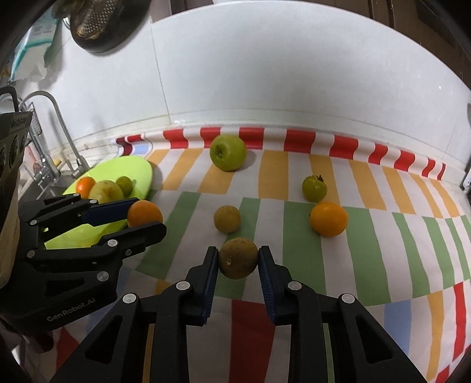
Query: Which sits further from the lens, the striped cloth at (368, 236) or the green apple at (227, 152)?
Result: green apple
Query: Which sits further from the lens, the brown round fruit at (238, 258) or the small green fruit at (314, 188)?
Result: small green fruit
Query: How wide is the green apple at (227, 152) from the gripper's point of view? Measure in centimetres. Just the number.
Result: 4.9
